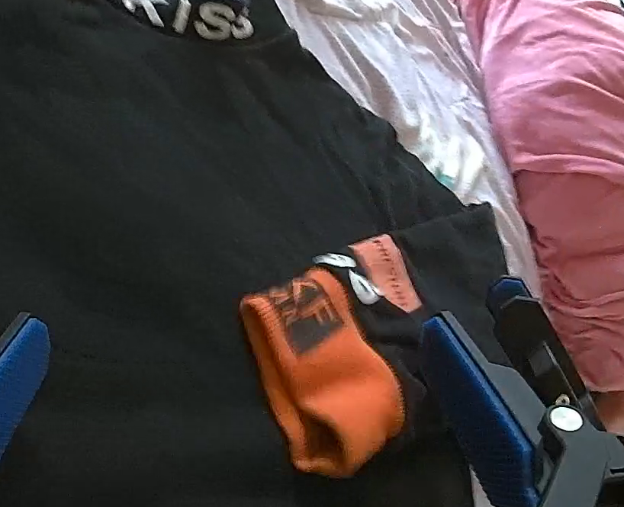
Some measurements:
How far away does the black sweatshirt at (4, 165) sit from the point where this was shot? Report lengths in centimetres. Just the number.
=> 12.2
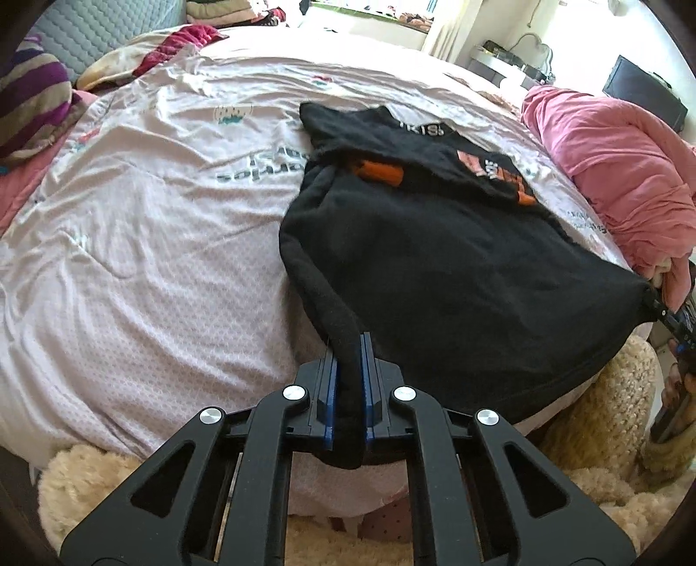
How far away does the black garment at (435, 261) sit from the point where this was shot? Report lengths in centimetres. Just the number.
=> 20.9
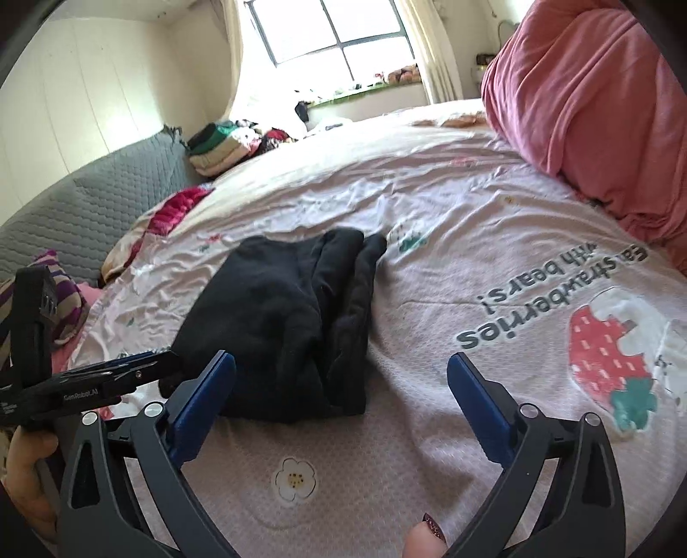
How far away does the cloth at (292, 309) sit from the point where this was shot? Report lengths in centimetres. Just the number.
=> 18.9
